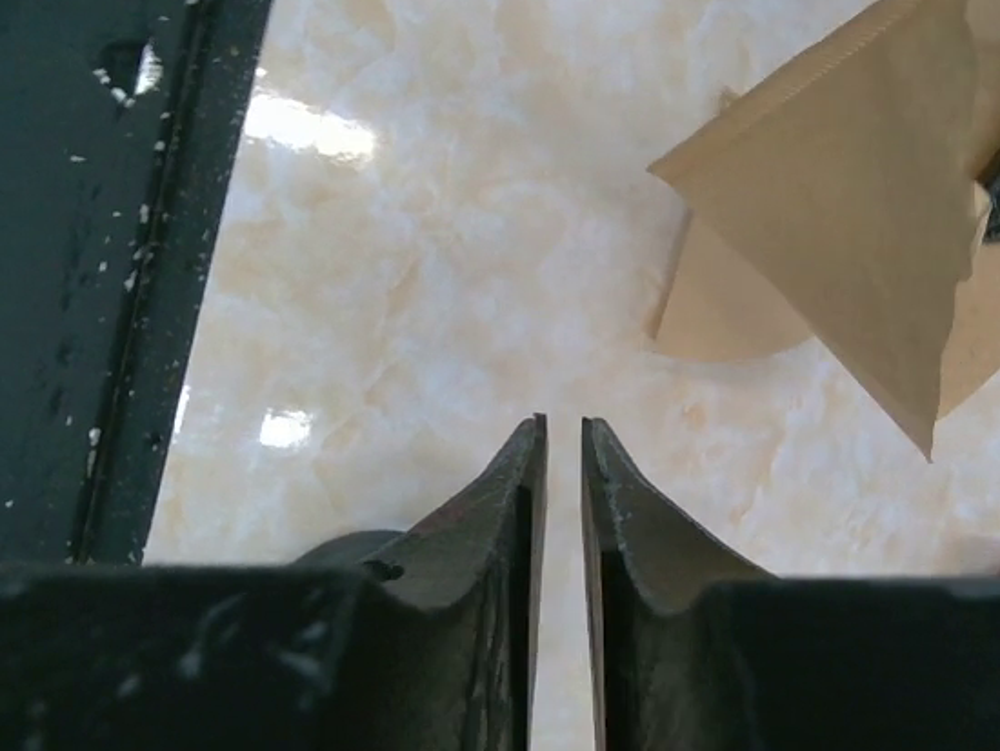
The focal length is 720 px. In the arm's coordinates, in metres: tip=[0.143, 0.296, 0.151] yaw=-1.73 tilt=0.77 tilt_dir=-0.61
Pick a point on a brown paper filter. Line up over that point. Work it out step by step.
Brown paper filter: at (895, 100)
Spot straight below the gripper: (425, 325)
Gap right in the picture ≈ 0.073 m
Gap up in the picture ≈ 0.071 m
Picture right, in the arm's axes = (cos(yaw), sin(yaw)) = (cos(-1.73), sin(-1.73)) = (-0.159, -0.987)
Picture up, in the arm's axes = (-sin(yaw), cos(yaw)) = (0.987, -0.159)
Move = gap right * picture right + gap up * picture up = 0.073 * (-0.159, -0.987) + 0.071 * (0.987, -0.159) = (0.058, -0.083) m
Target = tip + move = (0.143, 0.296) + (0.058, -0.083) = (0.201, 0.213) m
Length of the move = sqrt(0.058^2 + (-0.083)^2) = 0.101 m
Already lined up (within 0.02 m)? 0.101 >= 0.02, so no
